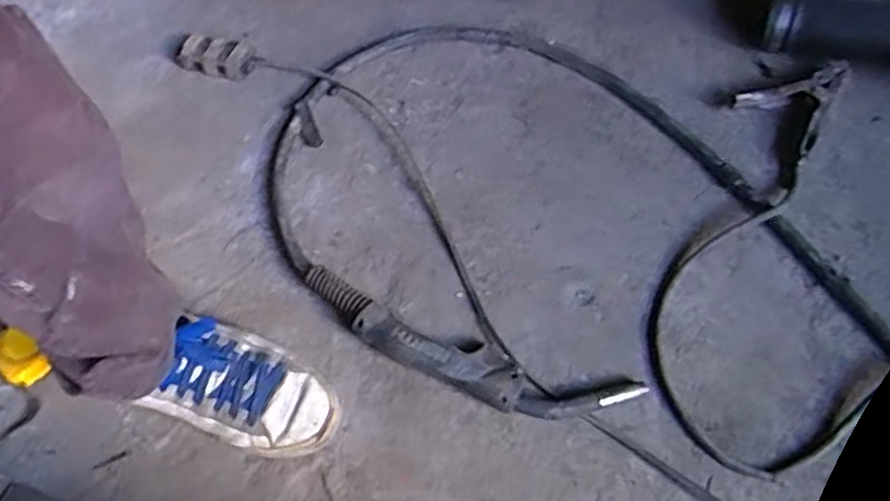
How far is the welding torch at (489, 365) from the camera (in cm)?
70.1
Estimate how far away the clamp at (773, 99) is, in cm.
84.1
